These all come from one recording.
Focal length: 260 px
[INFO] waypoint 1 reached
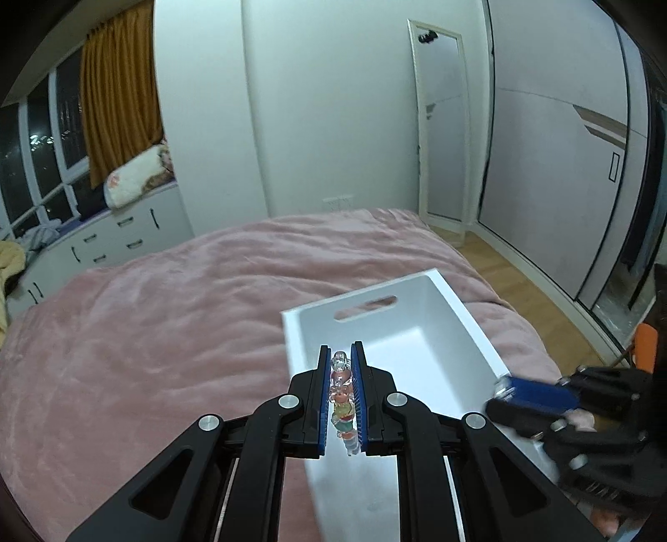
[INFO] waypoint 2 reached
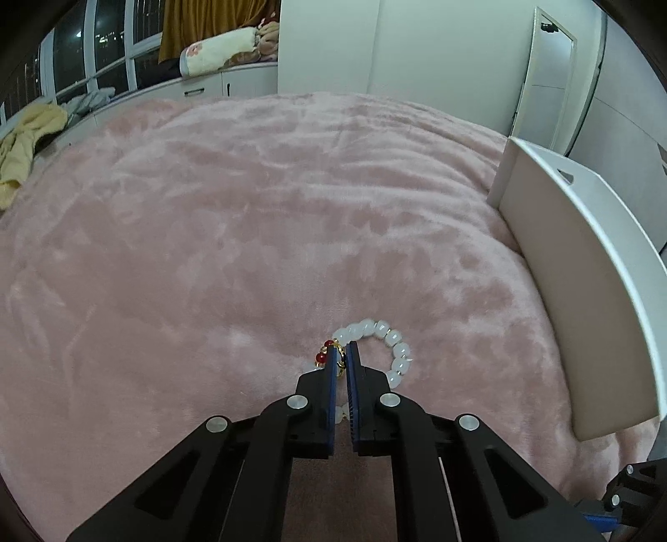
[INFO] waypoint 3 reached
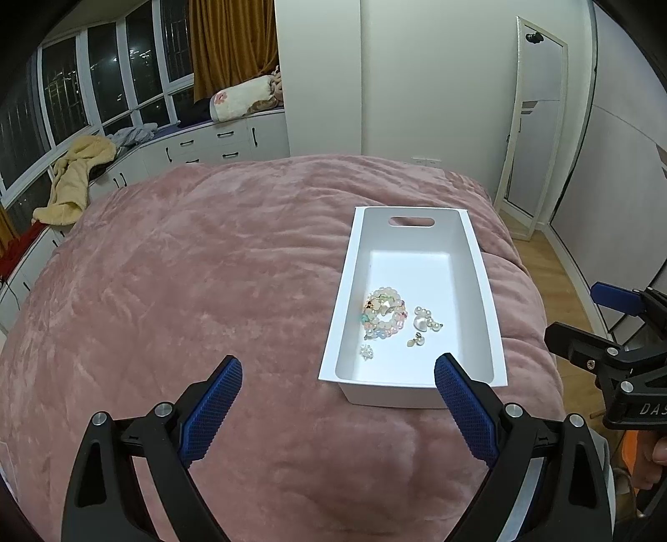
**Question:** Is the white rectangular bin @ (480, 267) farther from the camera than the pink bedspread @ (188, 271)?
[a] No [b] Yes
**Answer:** a

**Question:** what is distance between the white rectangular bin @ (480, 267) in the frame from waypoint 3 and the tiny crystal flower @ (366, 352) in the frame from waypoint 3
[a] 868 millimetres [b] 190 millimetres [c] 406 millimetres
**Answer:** b

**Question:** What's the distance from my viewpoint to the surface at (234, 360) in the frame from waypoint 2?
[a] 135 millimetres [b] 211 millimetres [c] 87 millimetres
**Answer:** a

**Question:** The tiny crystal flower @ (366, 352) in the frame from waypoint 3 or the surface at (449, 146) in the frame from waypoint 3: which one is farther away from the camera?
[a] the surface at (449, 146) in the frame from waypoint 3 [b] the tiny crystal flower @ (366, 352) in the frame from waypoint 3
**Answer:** a

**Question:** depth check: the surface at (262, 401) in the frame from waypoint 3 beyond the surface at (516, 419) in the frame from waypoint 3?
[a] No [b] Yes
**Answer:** b

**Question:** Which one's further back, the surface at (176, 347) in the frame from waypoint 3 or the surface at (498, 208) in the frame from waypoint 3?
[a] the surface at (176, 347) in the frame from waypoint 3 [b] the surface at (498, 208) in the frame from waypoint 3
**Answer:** b

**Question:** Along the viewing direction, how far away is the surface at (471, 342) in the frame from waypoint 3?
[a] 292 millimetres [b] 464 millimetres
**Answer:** a

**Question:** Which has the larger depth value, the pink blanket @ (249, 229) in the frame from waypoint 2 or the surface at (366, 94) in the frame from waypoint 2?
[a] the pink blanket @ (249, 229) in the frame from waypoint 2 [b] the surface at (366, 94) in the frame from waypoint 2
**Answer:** b

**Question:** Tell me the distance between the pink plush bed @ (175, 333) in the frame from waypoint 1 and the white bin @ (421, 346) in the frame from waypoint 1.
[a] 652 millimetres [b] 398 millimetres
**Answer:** b

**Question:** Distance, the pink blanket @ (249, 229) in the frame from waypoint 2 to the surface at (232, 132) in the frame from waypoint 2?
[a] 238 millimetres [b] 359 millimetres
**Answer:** a

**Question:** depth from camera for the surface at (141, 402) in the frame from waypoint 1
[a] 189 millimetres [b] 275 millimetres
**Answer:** b

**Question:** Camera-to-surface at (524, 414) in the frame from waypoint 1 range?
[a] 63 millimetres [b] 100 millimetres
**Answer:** b

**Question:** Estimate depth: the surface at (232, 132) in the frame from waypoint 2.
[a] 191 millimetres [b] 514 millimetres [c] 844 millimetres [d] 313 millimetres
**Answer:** d

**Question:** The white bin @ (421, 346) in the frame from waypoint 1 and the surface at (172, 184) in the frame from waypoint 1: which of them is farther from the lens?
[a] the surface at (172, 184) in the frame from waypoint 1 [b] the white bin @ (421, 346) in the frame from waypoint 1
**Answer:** a

